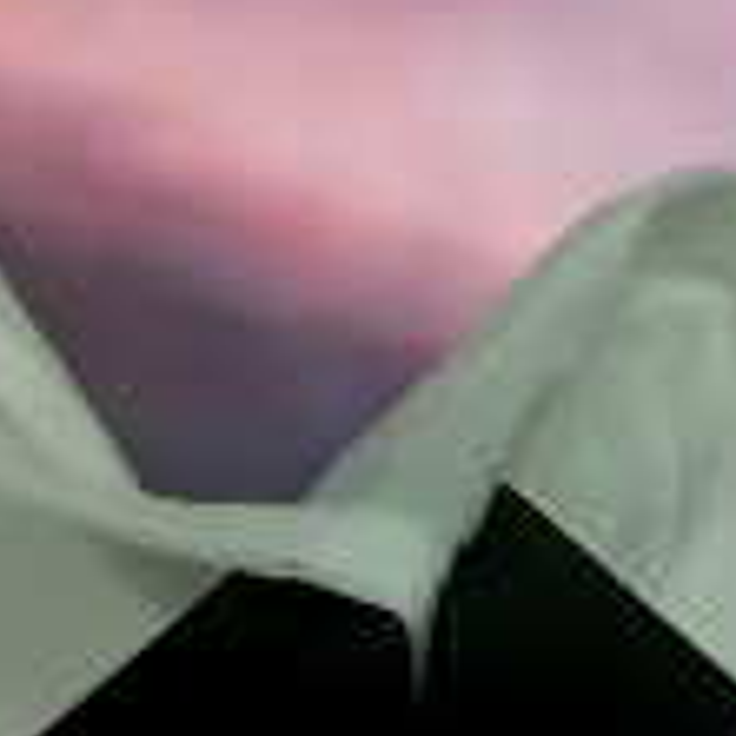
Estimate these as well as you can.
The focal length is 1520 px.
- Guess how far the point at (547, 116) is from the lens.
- about 344 mm
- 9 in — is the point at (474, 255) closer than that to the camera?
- no
